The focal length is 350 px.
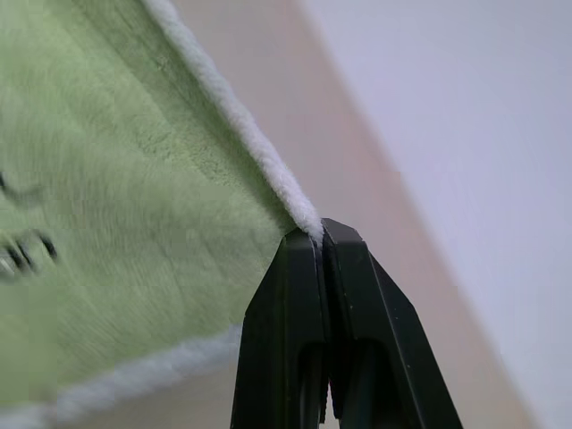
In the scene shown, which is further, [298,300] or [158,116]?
[158,116]

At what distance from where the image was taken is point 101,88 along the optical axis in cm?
10.4

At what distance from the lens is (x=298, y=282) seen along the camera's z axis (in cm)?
7.0

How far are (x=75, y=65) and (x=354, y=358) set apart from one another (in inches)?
4.36

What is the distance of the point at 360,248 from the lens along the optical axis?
73 mm

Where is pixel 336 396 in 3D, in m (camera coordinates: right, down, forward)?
(0.012, 0.038, 0.074)

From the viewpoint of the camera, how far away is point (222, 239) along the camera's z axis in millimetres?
100

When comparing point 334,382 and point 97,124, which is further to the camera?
point 97,124

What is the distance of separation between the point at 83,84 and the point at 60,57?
11 mm

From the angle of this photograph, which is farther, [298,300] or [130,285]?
[130,285]

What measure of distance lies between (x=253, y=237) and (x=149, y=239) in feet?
0.095

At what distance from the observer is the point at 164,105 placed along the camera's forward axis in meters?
0.104

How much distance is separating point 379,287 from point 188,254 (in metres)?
0.056

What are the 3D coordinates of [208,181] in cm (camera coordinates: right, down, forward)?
(-2.1, -0.9, 10.2)

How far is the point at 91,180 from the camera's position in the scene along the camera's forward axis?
9.9 cm

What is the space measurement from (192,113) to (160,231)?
0.036 meters

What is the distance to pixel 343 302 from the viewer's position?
0.216 feet

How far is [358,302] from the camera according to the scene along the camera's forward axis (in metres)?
0.065

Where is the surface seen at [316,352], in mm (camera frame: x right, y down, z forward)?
(6, 24, 61)

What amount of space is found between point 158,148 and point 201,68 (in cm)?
2.7

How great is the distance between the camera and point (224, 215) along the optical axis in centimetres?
10.1
